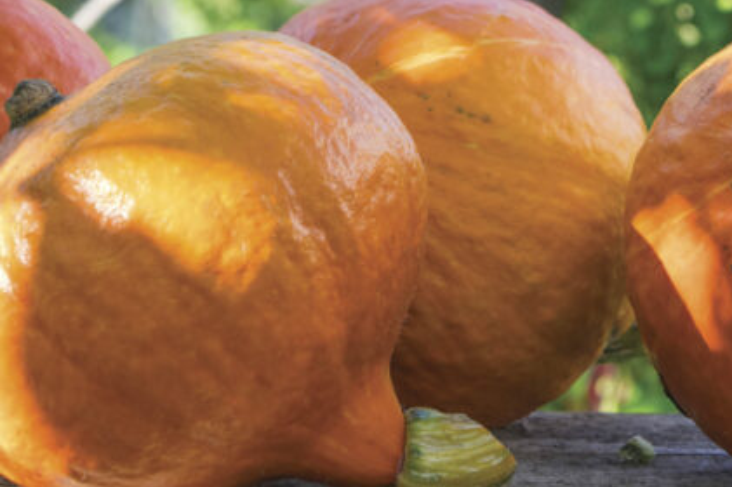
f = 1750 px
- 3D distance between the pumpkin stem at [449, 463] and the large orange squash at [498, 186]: 13.8 centimetres
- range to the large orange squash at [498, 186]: 74.1 centimetres
